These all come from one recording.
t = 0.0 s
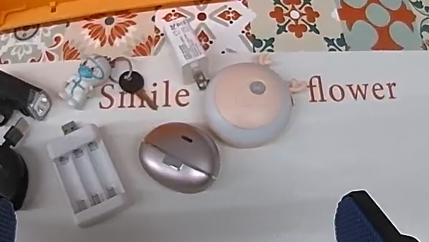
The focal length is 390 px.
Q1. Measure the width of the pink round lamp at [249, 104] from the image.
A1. Something like 0.070 metres.

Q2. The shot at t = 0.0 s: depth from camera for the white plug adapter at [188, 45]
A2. Roughly 0.320 metres from the viewpoint.

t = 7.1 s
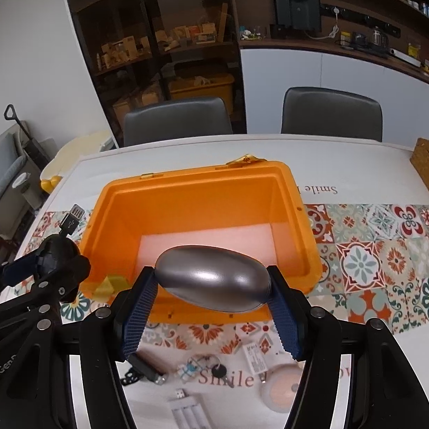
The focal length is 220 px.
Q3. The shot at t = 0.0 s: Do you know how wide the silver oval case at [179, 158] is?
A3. Just about 0.063 metres.

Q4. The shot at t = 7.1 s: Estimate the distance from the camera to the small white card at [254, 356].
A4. 0.236 metres from the camera.

